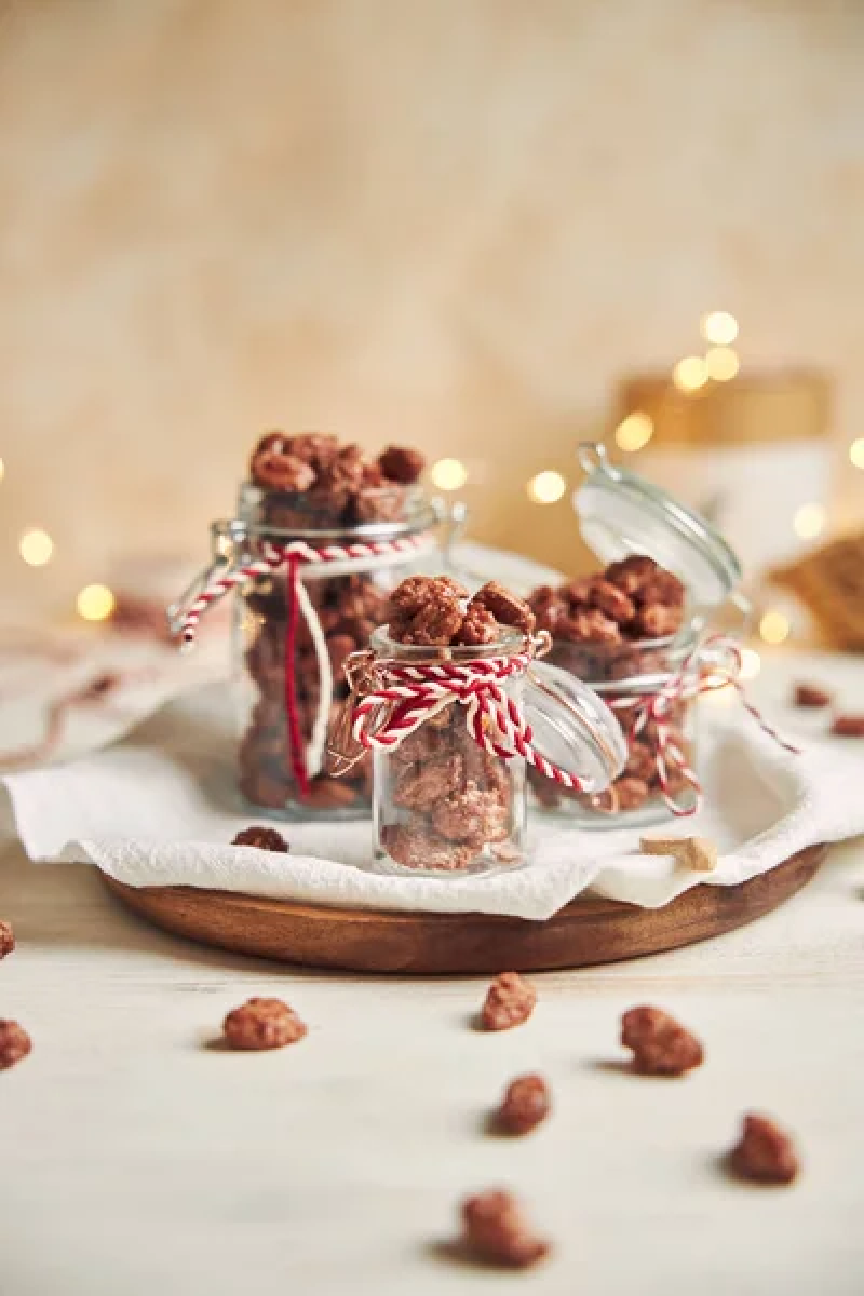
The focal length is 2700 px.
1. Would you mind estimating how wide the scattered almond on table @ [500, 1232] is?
The scattered almond on table @ [500, 1232] is roughly 2.1 centimetres across.
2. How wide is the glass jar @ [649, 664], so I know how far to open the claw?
The glass jar @ [649, 664] has a width of 7.2 centimetres.
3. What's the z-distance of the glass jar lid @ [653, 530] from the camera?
The camera sees the glass jar lid @ [653, 530] at a depth of 112.2 centimetres.
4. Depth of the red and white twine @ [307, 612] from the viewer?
The red and white twine @ [307, 612] lies at roughly 114.6 centimetres from the camera.
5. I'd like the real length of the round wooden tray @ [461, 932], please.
At full length, the round wooden tray @ [461, 932] measures close to 25.3 centimetres.
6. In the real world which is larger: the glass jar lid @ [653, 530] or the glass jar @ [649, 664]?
By real-world size, the winner out of the glass jar lid @ [653, 530] and the glass jar @ [649, 664] is the glass jar.
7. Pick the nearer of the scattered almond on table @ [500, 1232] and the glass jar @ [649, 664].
Checking the scattered almond on table @ [500, 1232] against the glass jar @ [649, 664], the one with less depth is the scattered almond on table.
